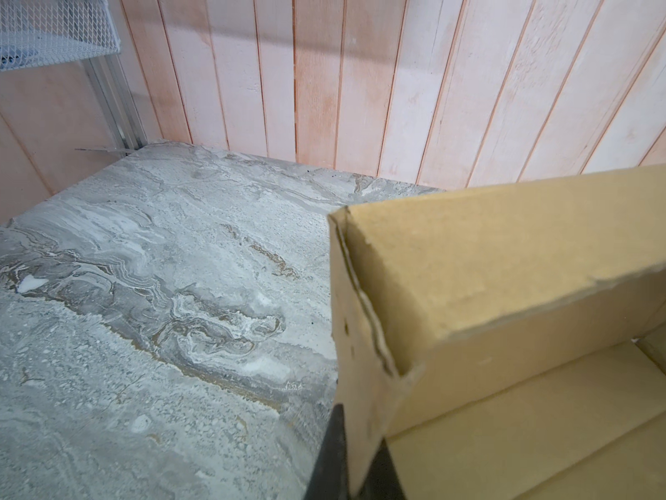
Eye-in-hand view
What is the full left/right, up/down, forward/back move of the jaws toward the cardboard seen at column 489, row 283?

right 3.2 cm, then up 5.4 cm, then back 0.7 cm

